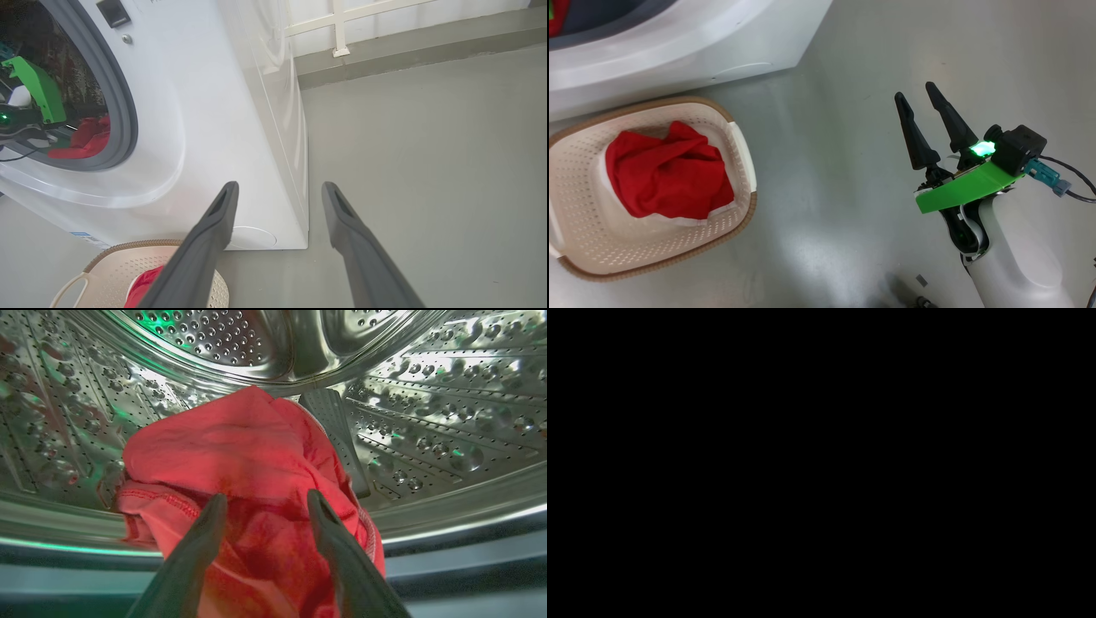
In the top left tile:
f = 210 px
Find the distance between the raised grey kerb at [406, 55] and the camera. ~0.778 metres
Compare the white rail at [340, 25] with the spot at pixel [155, 237]: which one is closer to the camera? the spot at pixel [155, 237]
Quick check: how far is the white rail at [340, 25] from the raised grey kerb at [406, 55]? ~0.277 metres
